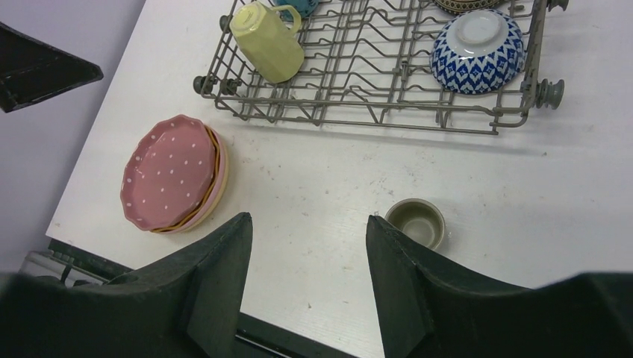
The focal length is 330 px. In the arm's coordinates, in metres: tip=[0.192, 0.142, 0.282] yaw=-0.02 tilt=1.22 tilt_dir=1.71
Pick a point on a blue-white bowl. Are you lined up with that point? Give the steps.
Blue-white bowl: at (478, 56)
Spot straight below the gripper: (400, 259)
Error right in the image ≈ 0.118 m
Error up in the image ≈ 0.232 m
Image right, in the arm's axes = (cos(yaw), sin(yaw)) = (cos(-0.02), sin(-0.02)) = (1.000, -0.020)
Image up, in the arm's axes = (-sin(yaw), cos(yaw)) = (0.020, 1.000)
Move = error right × image right + error up × image up = 0.118 × (1.000, -0.020) + 0.232 × (0.020, 1.000) = (0.123, 0.230) m
Target = tip + move = (0.192, 0.142) + (0.123, 0.230) = (0.315, 0.372) m
Distance to move = √(0.123² + 0.230²) = 0.261 m
Lined up (within 0.02 m)? 0.261 ≥ 0.02, so no
